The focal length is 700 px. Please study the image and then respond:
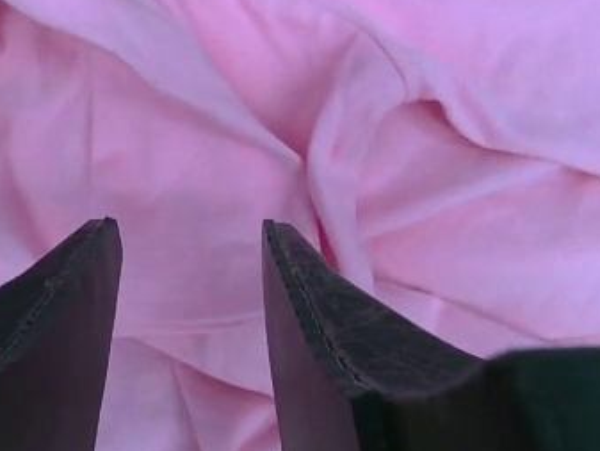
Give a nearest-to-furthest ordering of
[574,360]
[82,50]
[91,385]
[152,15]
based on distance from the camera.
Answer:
[574,360] → [91,385] → [152,15] → [82,50]

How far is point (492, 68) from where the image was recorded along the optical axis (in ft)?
0.719

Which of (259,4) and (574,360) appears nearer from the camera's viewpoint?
(574,360)

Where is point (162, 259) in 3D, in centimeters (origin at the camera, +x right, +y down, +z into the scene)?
(-4.2, 1.0, 21.3)

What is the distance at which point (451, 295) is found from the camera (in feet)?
0.722

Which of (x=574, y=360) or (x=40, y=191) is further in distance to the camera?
(x=40, y=191)

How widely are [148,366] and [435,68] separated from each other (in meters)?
0.124

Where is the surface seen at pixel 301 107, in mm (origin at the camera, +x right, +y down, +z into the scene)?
(0, -35, 208)

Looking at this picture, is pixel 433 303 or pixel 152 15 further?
pixel 433 303

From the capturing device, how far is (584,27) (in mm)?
220

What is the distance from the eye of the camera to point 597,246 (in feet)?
0.710

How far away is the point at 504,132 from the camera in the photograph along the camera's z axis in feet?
0.694

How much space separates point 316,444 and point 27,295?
0.048 meters

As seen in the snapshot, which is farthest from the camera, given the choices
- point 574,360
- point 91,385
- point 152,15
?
point 152,15

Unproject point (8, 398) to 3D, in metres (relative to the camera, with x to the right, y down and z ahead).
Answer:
(-0.030, 0.018, 0.070)

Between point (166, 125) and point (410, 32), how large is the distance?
8.0 cm

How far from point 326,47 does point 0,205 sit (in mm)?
112

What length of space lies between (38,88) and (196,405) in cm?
10.8

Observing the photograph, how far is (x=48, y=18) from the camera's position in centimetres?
15.4

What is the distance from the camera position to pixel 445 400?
43mm

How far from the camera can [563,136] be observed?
21.5 cm

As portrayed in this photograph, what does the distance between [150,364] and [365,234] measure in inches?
3.02

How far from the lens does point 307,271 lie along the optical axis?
0.111m
